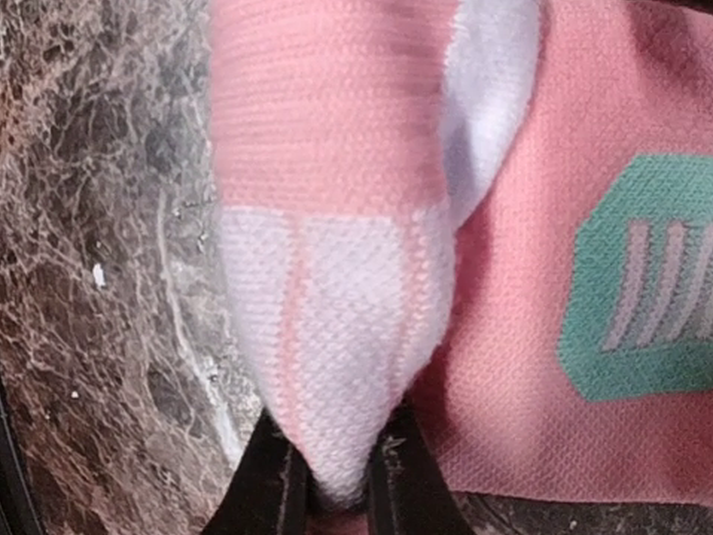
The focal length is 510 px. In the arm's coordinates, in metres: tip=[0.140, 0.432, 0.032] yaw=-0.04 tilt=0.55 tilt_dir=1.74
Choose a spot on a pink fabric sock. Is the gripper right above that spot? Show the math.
Pink fabric sock: at (631, 352)
Spot straight below the gripper: (340, 400)
Error right in the picture ≈ 0.051 m
Error up in the picture ≈ 0.007 m
Picture right, in the arm's axes = (cos(yaw), sin(yaw)) = (cos(-0.04), sin(-0.04)) = (0.999, -0.040)
Picture up, in the arm's axes = (-sin(yaw), cos(yaw)) = (0.040, 0.999)
Move = error right × picture right + error up × picture up = 0.051 × (0.999, -0.040) + 0.007 × (0.040, 0.999) = (0.051, 0.005) m
New position = tip + move = (0.140, 0.432) + (0.051, 0.005) = (0.191, 0.437) m
Length of the move = √(0.051² + 0.005²) = 0.051 m
Lined up (within 0.02 m)? 0.051 ≥ 0.02, so no
